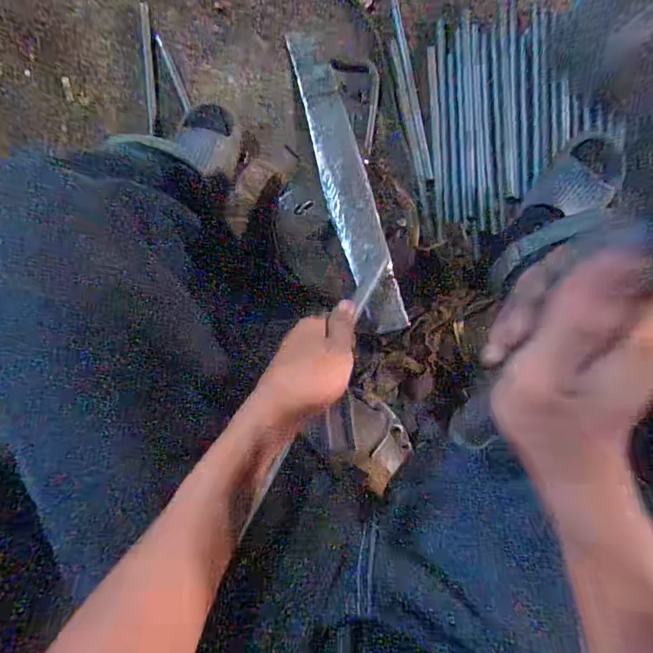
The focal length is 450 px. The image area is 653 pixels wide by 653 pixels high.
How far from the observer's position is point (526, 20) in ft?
2.31

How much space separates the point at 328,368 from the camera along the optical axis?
0.34 metres

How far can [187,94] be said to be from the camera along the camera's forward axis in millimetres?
740

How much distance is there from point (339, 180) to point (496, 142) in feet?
1.48

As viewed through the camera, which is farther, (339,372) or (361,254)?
(361,254)

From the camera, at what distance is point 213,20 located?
731 mm

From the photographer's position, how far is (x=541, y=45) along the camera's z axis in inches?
27.61

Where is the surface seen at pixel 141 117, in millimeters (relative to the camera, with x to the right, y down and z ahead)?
(-307, -347, 740)

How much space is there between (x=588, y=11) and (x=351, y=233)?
1.813 ft

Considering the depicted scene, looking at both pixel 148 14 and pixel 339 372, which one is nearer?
pixel 339 372

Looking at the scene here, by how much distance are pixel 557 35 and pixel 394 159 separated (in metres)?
0.30

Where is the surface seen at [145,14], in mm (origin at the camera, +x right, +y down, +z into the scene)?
(-294, -506, 724)

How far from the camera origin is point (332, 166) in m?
0.43

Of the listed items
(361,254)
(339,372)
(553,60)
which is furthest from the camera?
(553,60)

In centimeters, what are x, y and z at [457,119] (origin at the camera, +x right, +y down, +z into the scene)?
(22.3, -35.4, 76.2)

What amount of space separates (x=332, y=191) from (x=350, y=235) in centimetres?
4.6

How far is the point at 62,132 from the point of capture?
47.1cm

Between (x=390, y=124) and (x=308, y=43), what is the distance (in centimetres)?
36.6

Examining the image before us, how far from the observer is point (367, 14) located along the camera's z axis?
750 millimetres

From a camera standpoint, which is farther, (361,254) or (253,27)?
(253,27)

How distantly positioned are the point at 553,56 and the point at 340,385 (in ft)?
2.21

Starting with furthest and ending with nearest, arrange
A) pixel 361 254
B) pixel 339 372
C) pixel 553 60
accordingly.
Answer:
pixel 553 60 → pixel 361 254 → pixel 339 372

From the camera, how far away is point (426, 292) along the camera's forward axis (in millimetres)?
615
